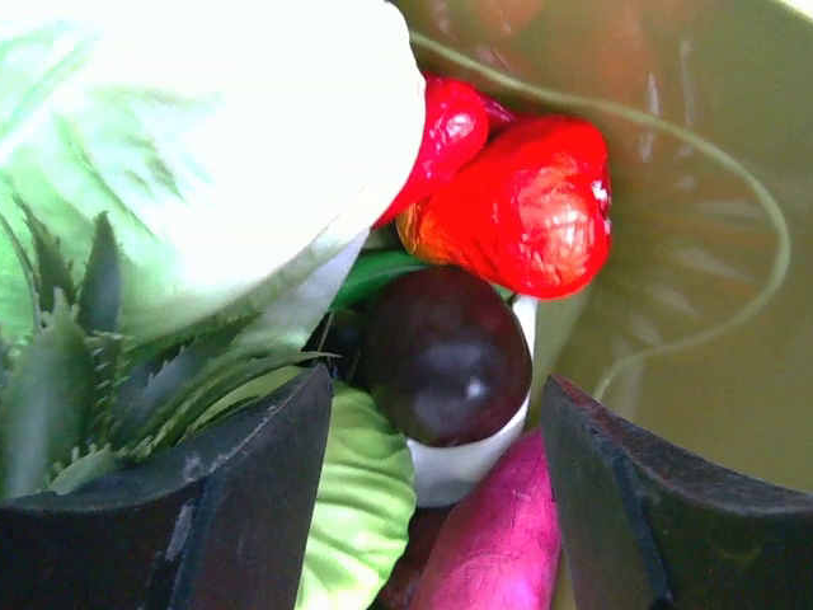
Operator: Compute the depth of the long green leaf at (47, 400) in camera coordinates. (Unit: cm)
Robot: 10.1 cm
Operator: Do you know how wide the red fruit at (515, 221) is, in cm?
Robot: 5.6 cm
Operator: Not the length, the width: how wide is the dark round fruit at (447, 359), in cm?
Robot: 5.5 cm
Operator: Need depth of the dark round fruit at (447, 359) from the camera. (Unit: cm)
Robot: 17.6 cm
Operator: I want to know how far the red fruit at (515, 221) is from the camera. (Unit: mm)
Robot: 167 mm
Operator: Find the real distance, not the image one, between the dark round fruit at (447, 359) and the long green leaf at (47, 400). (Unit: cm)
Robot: 10.6 cm
